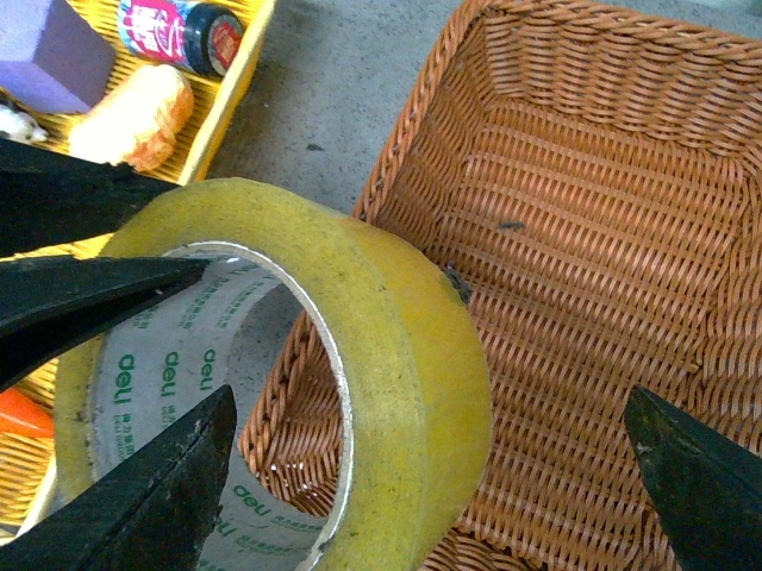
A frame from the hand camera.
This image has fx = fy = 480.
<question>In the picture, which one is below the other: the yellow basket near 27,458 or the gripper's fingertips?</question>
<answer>the yellow basket near 27,458</answer>
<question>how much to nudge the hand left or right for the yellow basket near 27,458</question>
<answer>left by 241 millimeters</answer>
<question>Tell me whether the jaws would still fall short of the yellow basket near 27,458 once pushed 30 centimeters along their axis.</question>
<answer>no</answer>
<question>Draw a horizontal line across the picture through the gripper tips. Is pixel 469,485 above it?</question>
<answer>no</answer>
